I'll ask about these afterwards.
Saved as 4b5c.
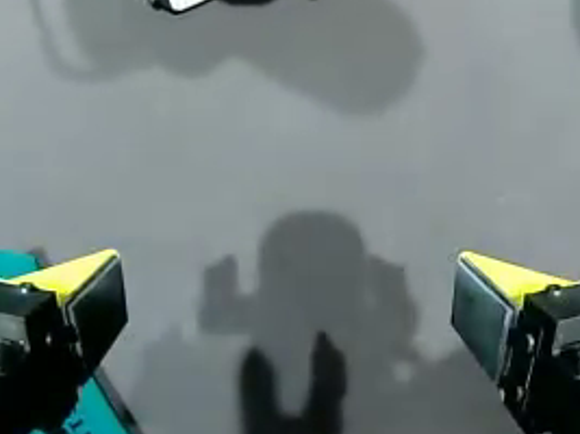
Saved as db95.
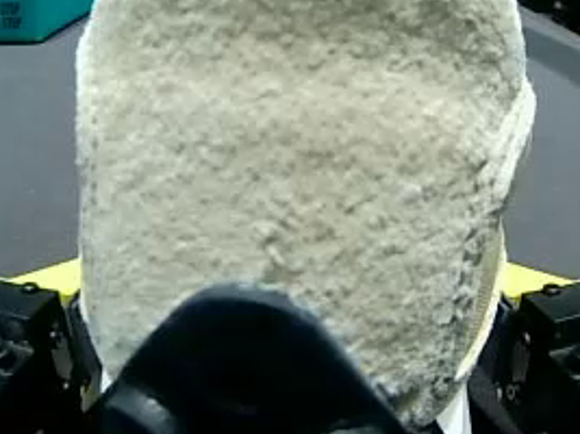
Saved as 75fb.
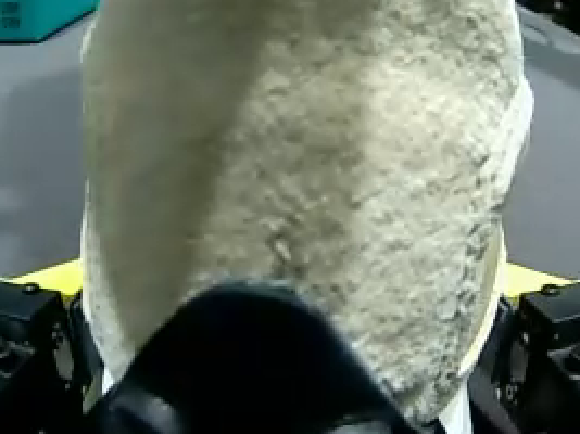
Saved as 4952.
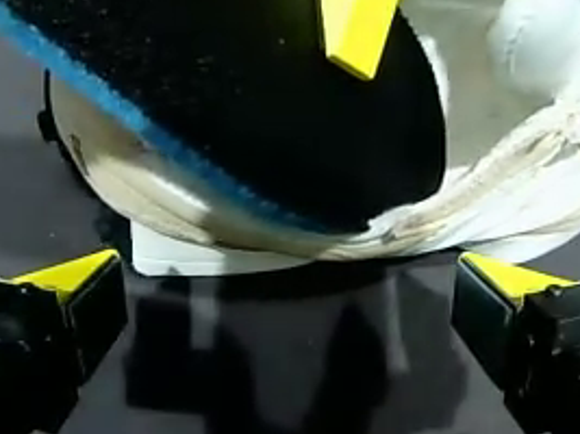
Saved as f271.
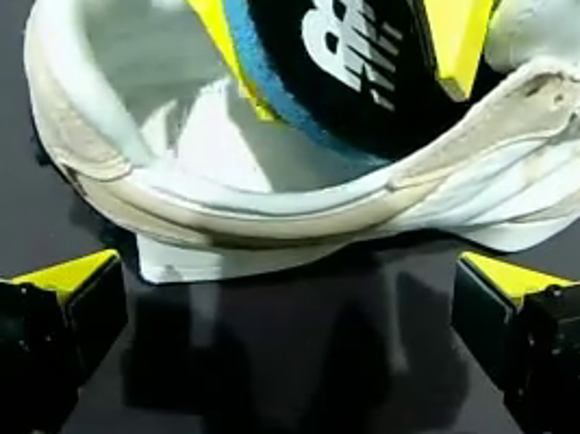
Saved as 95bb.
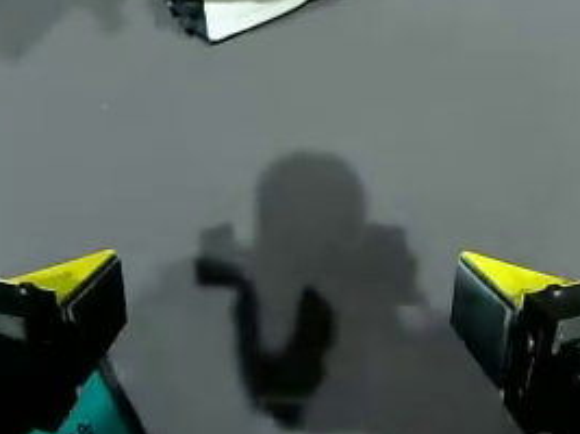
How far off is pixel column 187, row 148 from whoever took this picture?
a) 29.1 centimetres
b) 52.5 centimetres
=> a
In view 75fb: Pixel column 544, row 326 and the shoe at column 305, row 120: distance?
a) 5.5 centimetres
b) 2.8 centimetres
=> a
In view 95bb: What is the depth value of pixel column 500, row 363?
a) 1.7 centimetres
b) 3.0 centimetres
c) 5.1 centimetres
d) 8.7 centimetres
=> d
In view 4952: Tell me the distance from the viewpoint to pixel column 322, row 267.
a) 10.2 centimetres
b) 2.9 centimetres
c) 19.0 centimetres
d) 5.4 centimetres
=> c
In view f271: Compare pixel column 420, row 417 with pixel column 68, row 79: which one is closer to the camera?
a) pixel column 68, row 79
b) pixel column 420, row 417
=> a
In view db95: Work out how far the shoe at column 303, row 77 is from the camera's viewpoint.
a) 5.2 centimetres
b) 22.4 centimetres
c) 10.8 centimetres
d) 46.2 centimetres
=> a
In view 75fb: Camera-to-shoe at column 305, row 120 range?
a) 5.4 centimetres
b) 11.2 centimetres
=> a
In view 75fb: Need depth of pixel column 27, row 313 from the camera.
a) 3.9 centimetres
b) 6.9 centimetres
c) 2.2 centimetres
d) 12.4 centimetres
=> b
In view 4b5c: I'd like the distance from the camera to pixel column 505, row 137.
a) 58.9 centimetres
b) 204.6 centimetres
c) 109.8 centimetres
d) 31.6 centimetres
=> d
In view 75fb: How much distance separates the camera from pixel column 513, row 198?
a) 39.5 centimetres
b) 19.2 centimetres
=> b
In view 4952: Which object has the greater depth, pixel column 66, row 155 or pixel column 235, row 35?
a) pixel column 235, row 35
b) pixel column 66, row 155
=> b
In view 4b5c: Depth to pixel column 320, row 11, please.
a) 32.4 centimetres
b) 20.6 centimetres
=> a
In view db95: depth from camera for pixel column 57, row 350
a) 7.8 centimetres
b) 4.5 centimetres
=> a
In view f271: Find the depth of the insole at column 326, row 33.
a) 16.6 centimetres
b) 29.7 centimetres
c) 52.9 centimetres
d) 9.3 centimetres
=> d
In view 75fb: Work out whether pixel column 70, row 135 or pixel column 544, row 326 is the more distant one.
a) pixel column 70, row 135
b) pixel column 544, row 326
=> a
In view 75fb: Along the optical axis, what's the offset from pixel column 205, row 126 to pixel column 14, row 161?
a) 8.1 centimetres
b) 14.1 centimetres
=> b
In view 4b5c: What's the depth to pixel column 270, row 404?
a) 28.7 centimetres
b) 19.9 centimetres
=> a
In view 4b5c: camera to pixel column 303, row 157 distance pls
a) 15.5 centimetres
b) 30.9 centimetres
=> b
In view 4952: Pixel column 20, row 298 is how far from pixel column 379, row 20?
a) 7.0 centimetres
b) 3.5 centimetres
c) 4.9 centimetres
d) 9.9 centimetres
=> d
